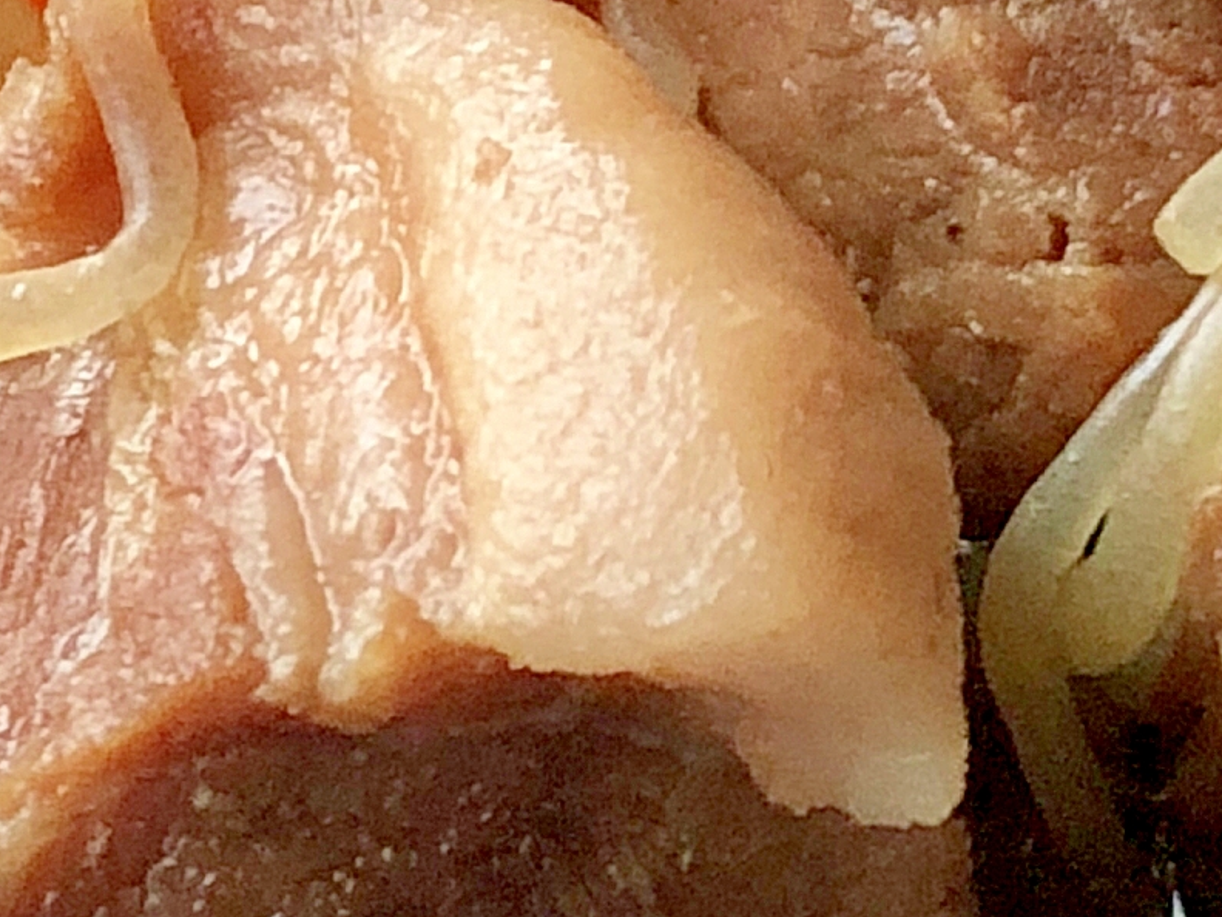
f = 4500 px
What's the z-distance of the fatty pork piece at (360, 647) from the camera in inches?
6.1
